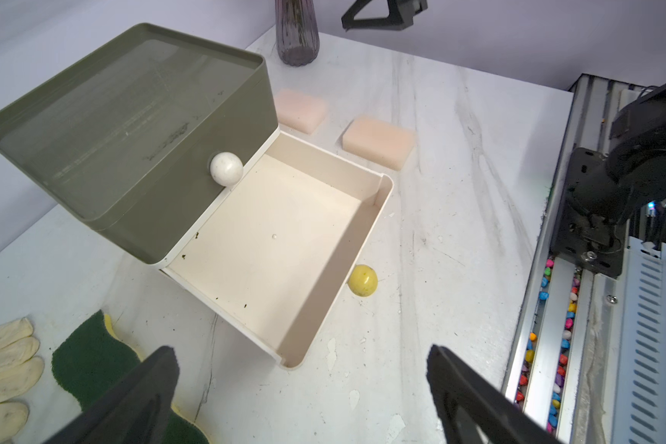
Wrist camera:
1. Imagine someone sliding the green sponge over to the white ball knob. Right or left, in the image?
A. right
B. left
A
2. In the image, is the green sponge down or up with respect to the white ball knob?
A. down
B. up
A
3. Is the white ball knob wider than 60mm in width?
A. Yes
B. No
B
